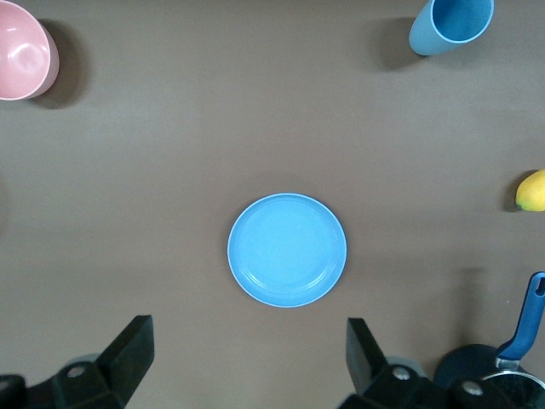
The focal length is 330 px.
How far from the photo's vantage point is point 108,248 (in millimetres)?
577

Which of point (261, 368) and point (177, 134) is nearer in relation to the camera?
point (177, 134)

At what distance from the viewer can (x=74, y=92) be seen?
20.96 inches

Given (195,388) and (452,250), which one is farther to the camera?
(195,388)

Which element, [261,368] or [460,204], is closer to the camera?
[460,204]

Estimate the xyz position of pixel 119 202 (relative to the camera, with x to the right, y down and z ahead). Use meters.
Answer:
(-0.266, -0.006, 0.562)

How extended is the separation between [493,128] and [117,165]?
62.5 centimetres

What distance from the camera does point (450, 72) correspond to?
519mm

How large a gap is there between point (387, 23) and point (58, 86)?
53.5 cm

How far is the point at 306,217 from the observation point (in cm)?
55.6

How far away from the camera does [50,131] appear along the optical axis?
54.4 centimetres

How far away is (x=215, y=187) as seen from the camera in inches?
21.87

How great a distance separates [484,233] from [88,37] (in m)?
0.731

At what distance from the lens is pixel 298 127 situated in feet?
1.760

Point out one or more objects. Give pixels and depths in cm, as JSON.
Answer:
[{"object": "blue plate", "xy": [288, 250], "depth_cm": 56.7}]

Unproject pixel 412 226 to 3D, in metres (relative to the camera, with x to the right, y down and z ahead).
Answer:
(0.236, 0.035, 0.562)

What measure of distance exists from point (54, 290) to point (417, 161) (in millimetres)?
678

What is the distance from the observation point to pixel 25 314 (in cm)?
60.1
